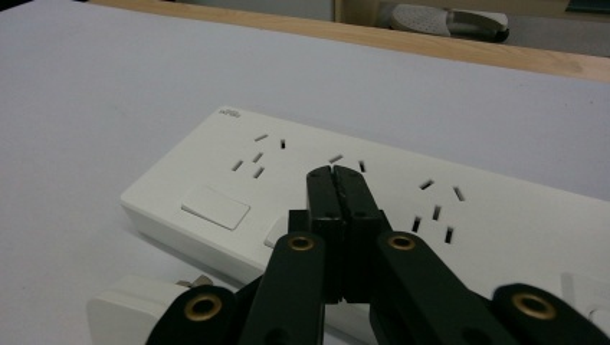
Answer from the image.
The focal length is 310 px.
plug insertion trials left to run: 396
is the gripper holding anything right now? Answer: No, the jaws look closed with nothing visible between them.
Camera-wise, the power strip near <459, 216> or the point at <39, 75>, which is closer? Answer: power strip near <459, 216>
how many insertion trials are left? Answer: There are 396 trials left.
Can you tell how far the point at <71, 201> is from the camera? In m, please. Leave out the unit. Answer: 0.178
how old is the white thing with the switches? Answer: Can't tell its age from the photo.
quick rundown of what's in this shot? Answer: Black gripper jaws in front of a white multi-socket power strip on a pale table, with a white plug-like object at the lower left and a wooden edge at the back.
